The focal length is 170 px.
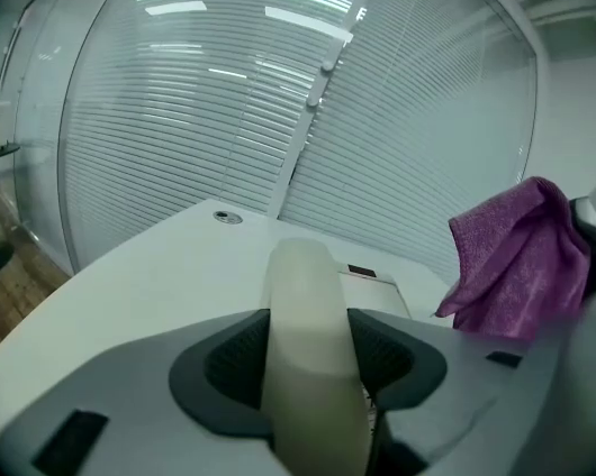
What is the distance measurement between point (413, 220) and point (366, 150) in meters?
0.30

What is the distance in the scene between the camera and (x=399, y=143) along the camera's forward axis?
0.42 m

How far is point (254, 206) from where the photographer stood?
1.598ft

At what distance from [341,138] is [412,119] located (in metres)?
0.25

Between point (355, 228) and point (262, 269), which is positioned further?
point (355, 228)

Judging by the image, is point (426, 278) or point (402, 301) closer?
point (402, 301)

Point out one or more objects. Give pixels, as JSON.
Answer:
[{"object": "handset", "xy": [306, 290]}]

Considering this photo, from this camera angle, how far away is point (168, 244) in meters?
0.23

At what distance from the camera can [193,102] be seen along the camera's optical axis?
0.36 m

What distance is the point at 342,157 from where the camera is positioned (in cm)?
44.5

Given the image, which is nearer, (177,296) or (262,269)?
(177,296)

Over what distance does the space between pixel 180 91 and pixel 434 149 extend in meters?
0.82

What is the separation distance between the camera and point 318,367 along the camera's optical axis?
81 millimetres

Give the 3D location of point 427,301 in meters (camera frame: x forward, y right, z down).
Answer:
(0.338, 0.312, 0.161)

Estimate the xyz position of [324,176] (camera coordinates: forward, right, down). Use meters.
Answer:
(0.467, 0.075, -0.177)

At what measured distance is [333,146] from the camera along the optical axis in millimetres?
431

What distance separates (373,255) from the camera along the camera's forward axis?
1.657 feet

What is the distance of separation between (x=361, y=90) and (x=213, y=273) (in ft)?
1.86
